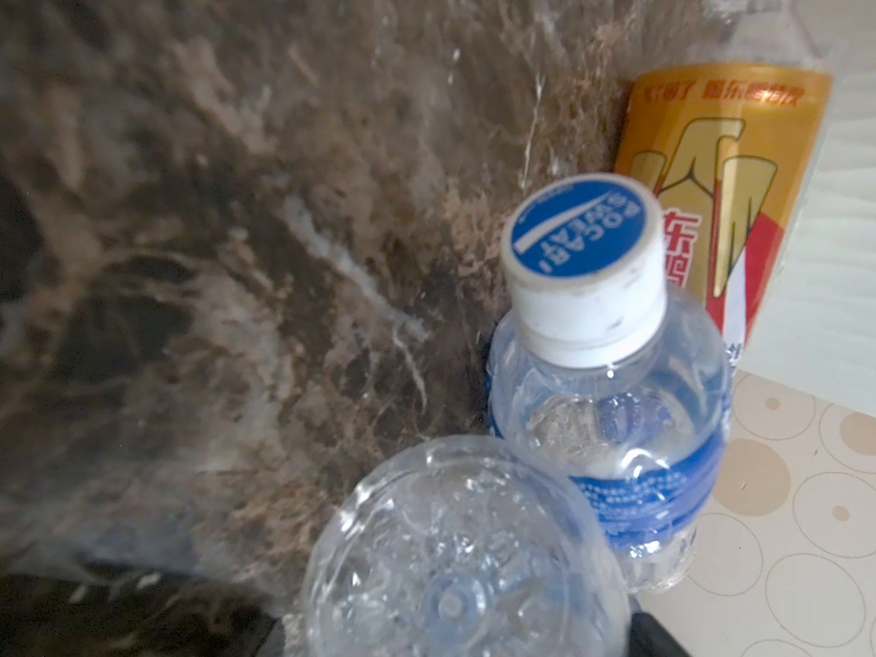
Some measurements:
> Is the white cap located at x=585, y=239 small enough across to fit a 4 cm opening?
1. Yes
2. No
1.
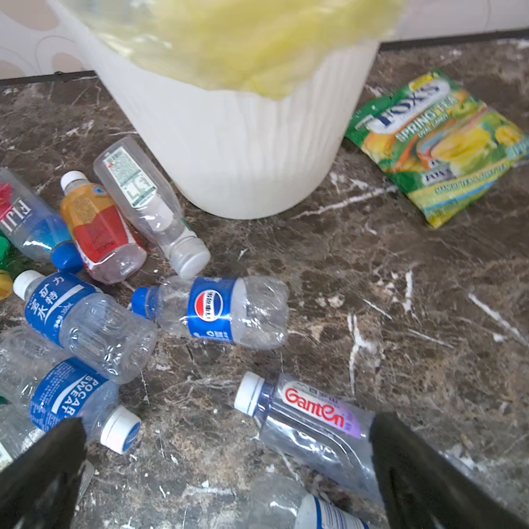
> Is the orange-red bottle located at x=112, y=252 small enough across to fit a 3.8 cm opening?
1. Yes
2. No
2.
